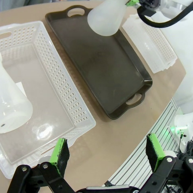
<question>What distance separates the tray at pixel column 105, row 68 from the camera?
Options: 22.5 cm | 47.0 cm</question>
<answer>47.0 cm</answer>
<question>What's the extra depth of point column 68, row 70 beyond point column 3, row 165?
Options: 42.0 cm | 86.1 cm | 20.5 cm</question>
<answer>20.5 cm</answer>
<question>Depth of point column 59, row 162 from the viewer?
Options: 19.1 cm | 10.3 cm</question>
<answer>10.3 cm</answer>
<question>Need depth of point column 48, row 10 from the camera.
Options: 42.6 cm | 25.4 cm</question>
<answer>42.6 cm</answer>
<question>Camera-to-point column 147, row 29 range?
Options: 71.4 cm | 38.1 cm</question>
<answer>71.4 cm</answer>
<question>does the camera sit more than 50 cm from point column 5, row 128
Options: Yes | No</question>
<answer>No</answer>
<question>Along the viewing direction, how far away is point column 182, row 144?
Options: 37.8 cm | 82.2 cm</question>
<answer>82.2 cm</answer>
